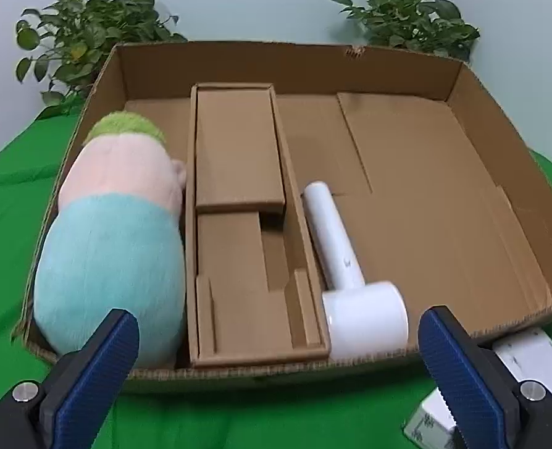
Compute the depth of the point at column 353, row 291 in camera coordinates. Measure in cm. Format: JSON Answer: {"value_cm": 25.1}
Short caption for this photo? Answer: Open cardboard box of assorted items
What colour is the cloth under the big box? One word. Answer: Green
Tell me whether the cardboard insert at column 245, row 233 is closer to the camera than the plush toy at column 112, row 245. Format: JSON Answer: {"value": false}
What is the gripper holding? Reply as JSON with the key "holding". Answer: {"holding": null}
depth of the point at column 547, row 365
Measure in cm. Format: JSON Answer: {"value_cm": 23.4}
